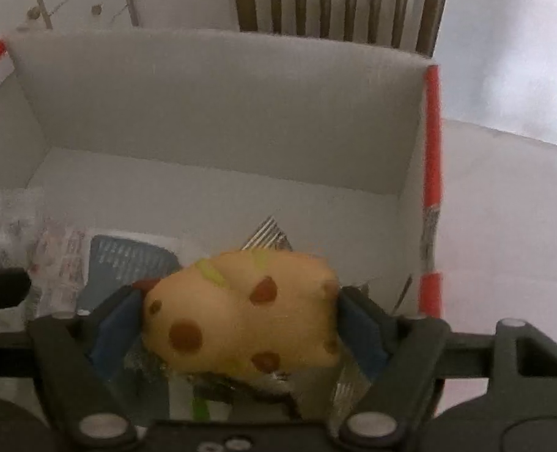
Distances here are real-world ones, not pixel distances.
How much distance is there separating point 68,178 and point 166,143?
3.24 inches

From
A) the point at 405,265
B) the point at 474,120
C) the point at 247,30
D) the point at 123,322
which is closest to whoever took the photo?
the point at 123,322

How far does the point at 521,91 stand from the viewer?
3.129ft

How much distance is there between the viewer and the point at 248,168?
299 millimetres

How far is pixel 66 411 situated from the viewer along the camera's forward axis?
5.9cm

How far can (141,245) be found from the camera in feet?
0.70

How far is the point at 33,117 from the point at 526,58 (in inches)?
39.26

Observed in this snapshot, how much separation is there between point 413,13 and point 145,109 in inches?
29.14

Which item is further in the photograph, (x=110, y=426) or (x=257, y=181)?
(x=257, y=181)

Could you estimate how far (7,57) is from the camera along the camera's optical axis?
0.815ft

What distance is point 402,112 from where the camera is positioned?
0.760 feet

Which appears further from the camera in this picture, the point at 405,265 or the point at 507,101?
the point at 507,101

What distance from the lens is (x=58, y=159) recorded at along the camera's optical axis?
1.043ft

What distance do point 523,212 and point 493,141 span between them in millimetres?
66

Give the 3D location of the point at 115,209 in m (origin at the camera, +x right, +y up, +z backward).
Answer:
(-0.108, 0.010, -0.291)

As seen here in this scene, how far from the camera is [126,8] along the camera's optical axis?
956 mm

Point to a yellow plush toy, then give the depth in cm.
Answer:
[244, 309], 12.7 cm

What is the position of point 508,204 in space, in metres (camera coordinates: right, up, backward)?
(0.159, 0.012, -0.286)
